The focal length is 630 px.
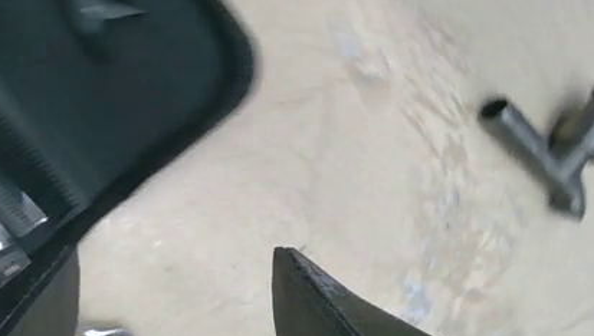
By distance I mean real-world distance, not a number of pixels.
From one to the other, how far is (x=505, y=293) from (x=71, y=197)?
29.7 cm

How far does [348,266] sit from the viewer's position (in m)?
0.358

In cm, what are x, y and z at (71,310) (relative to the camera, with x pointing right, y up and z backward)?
(-4.6, -3.0, -12.3)

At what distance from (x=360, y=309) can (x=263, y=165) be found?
0.716 ft

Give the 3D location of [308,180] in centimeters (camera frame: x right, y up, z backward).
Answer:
(0.5, -0.6, -33.7)

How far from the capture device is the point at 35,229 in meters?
0.249

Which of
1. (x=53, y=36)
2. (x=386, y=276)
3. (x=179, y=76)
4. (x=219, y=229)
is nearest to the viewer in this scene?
(x=53, y=36)

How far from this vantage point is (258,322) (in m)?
0.328

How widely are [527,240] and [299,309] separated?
35.4cm

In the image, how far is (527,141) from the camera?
0.403 metres

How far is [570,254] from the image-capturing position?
1.530 feet

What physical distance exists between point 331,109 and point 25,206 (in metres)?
0.168

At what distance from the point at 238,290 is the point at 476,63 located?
20.1cm

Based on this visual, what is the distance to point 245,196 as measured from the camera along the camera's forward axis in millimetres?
316

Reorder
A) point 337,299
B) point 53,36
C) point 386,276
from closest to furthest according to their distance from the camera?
point 337,299, point 53,36, point 386,276

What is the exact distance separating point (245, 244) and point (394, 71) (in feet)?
0.426

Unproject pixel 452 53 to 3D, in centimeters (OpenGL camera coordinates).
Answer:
(8.9, 6.7, -38.5)

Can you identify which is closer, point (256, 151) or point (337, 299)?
point (337, 299)

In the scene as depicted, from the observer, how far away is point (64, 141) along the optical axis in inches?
9.89

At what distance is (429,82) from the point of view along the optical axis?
0.378m

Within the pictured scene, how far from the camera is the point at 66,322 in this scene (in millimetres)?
117

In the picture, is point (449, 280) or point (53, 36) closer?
point (53, 36)

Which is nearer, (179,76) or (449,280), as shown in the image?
(179,76)
